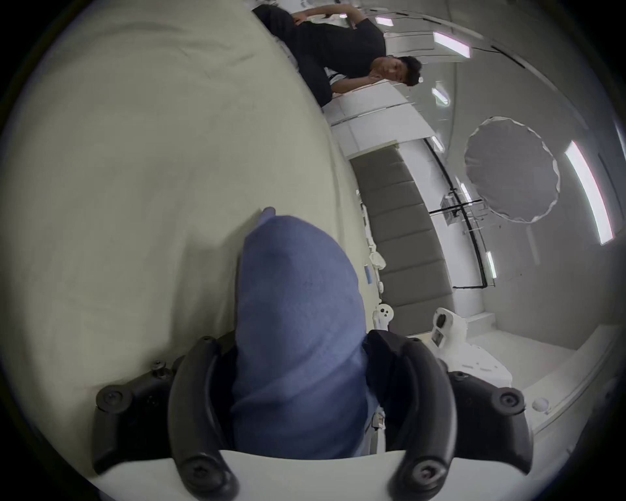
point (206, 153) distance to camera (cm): 8.3
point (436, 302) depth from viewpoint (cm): 69.5
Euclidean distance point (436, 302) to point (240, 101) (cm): 91.9
